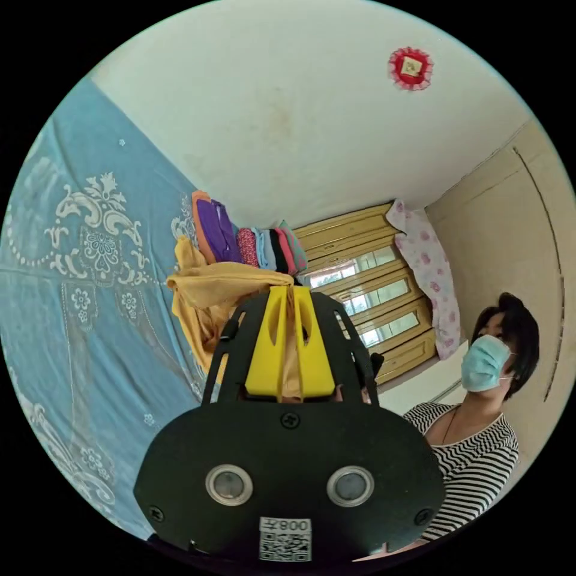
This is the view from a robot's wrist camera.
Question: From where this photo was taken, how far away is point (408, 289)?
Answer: 133 centimeters

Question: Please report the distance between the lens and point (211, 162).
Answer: 56 centimeters

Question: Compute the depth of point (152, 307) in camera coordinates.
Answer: 30 centimeters

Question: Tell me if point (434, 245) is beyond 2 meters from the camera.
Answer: nope

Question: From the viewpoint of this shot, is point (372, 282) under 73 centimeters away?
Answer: nope

